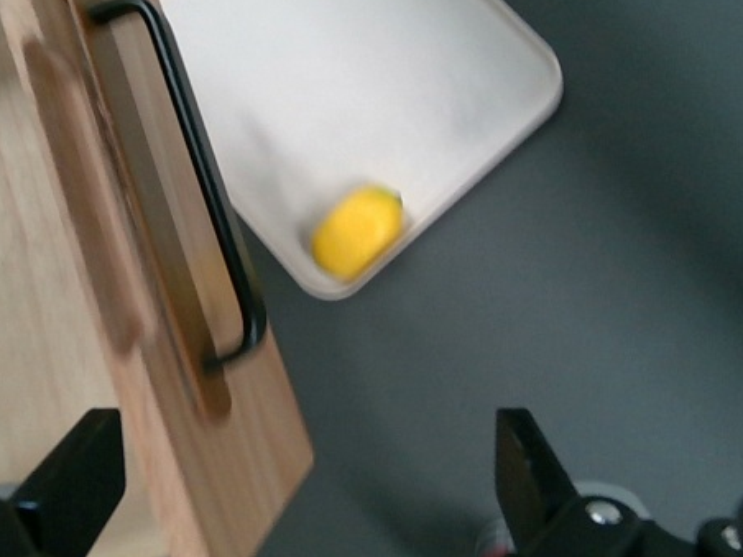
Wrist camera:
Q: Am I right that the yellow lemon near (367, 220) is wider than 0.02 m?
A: Yes
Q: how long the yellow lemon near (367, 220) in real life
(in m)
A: Physically, the yellow lemon near (367, 220) is about 0.079 m in length.
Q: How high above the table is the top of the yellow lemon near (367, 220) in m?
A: Measured up from the table, the highest point of the yellow lemon near (367, 220) is at 0.045 m.
